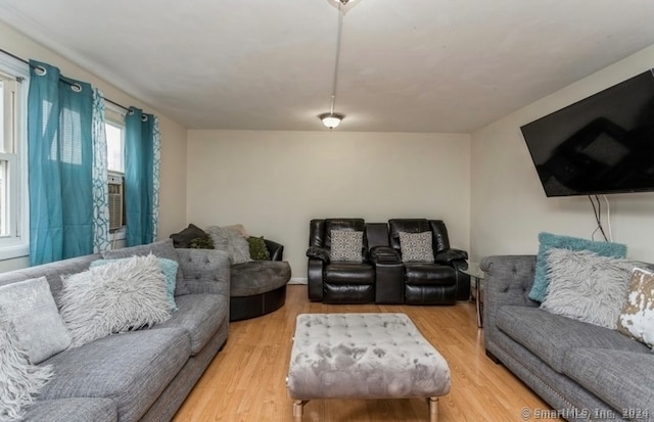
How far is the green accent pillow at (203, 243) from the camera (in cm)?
350.2
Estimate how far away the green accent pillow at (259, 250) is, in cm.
408.2
